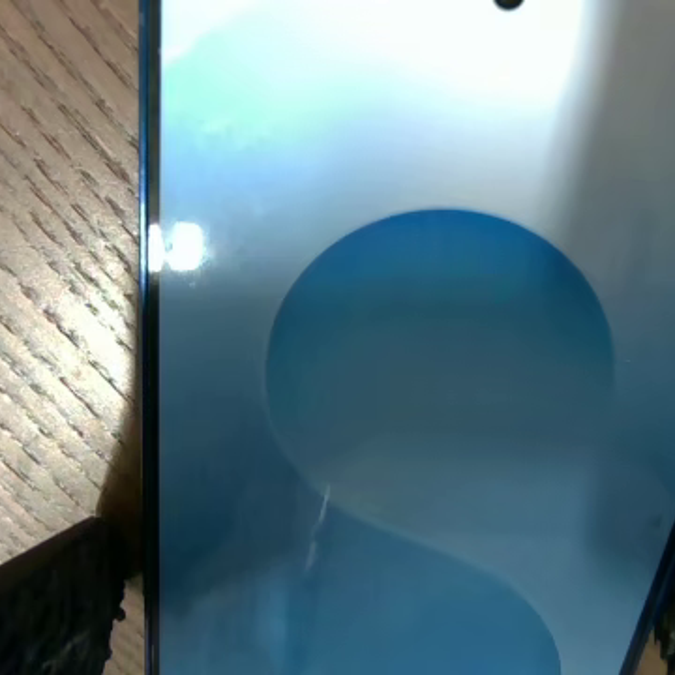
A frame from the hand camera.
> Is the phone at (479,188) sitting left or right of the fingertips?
Looks like right.
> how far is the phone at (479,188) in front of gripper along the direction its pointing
The phone at (479,188): 5 mm.
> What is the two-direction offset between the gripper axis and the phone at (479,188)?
Shift 11 mm to the right and 56 mm up.
